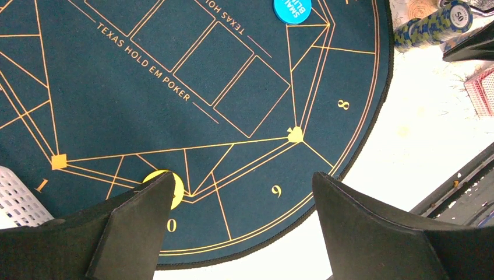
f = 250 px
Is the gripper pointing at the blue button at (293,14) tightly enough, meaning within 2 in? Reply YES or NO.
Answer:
NO
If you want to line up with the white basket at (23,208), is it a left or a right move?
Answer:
The answer is left.
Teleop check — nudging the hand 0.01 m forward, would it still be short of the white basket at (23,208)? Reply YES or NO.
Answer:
YES
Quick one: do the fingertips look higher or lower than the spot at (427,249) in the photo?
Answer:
The fingertips are higher in the photo.
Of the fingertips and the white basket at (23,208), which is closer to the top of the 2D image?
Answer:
The fingertips are nearer the top of the 2D image than the white basket at (23,208).
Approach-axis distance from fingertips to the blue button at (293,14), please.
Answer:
Approx. 0.25 m.
